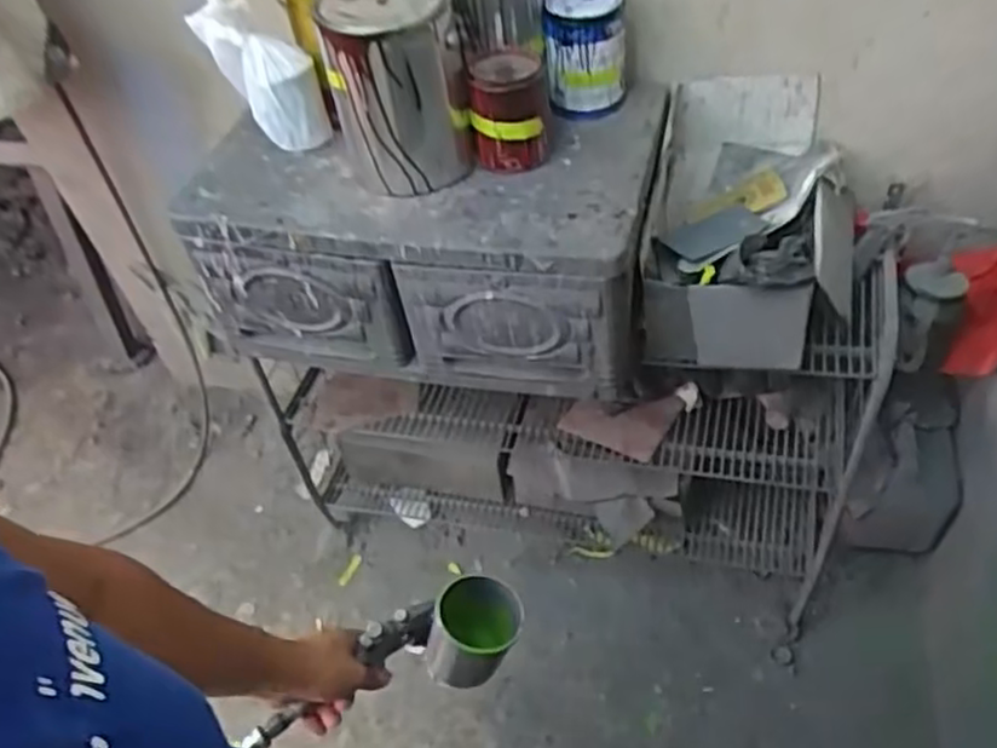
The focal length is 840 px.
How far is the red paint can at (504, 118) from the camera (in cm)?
106.3
